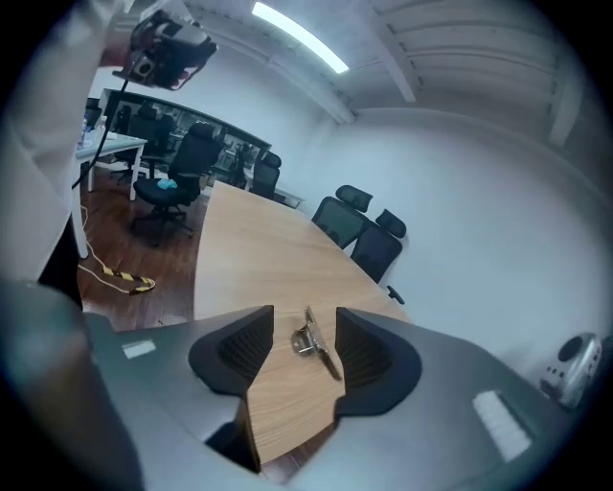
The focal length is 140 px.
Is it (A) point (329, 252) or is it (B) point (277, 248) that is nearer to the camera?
(B) point (277, 248)

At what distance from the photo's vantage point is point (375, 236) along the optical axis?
1.13 meters

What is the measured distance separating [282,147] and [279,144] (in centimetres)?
7.0

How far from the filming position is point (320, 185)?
202.2 centimetres

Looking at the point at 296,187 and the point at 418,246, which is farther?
the point at 296,187

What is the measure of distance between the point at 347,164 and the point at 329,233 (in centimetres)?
118.9

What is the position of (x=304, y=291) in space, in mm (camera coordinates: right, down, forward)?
(-6, 121, 363)

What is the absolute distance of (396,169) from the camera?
1213 millimetres

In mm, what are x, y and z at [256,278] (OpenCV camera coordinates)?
(-114, 77, 313)

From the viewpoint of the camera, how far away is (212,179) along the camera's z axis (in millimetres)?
2278

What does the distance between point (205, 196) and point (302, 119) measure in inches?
83.86

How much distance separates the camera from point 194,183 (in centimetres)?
99.0

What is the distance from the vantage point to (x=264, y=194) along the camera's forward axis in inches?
65.19

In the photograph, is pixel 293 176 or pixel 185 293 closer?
pixel 185 293

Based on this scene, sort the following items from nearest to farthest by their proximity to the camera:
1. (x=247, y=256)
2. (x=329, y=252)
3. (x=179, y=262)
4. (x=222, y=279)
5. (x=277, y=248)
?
(x=222, y=279), (x=247, y=256), (x=277, y=248), (x=329, y=252), (x=179, y=262)

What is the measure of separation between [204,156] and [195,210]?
34.99 inches

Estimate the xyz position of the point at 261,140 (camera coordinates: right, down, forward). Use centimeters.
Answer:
(-73.9, -172.7, 203.4)

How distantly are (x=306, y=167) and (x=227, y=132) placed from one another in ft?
4.95

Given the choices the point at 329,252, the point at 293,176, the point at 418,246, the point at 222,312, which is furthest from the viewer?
the point at 293,176

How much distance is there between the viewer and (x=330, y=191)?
185.0 cm

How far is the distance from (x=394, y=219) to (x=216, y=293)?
129.0cm

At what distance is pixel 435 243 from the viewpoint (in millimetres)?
903

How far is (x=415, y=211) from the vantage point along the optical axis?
1057 mm
